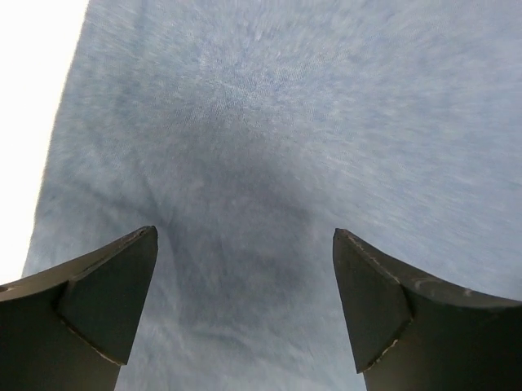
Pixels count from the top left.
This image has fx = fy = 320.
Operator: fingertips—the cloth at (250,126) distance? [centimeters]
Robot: 5.5
